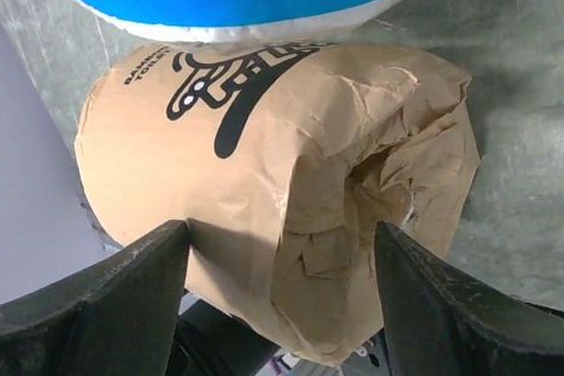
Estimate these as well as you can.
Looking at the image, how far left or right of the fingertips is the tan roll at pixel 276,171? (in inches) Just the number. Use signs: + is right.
-0.3
